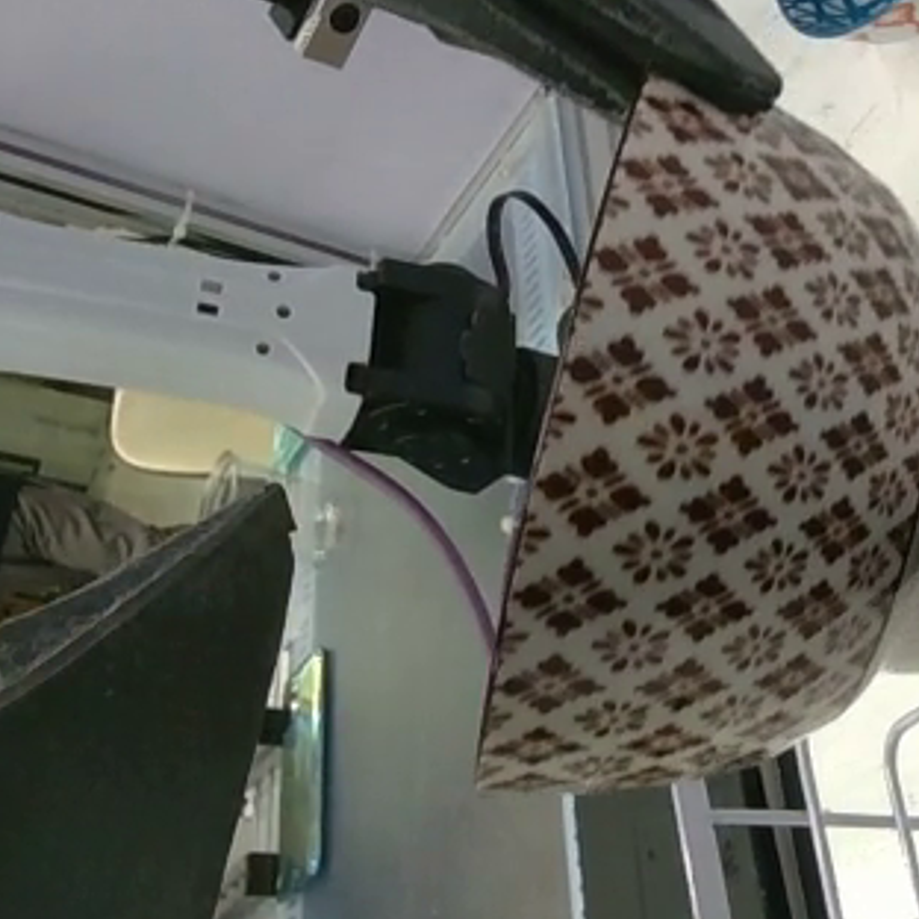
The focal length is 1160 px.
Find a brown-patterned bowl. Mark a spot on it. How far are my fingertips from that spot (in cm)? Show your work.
Where the fingertips would meet: pixel (613, 520), depth ≈ 14.9 cm
Brown-patterned bowl: pixel (773, 402), depth ≈ 13.1 cm
Forward = object depth − fingertip depth = 13.1 − 14.9 = -1.8 cm
Right of the fingertips ≈ 1.8 cm
Down from the fingertips ≈ -1.6 cm
Total distance = √(forward² + right² + down²) = √((-1.8)² + 1.8² + (-1.6)²) = 3.0 cm
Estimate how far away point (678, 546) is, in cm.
12.7
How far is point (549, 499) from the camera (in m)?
0.123
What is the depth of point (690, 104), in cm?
14.9
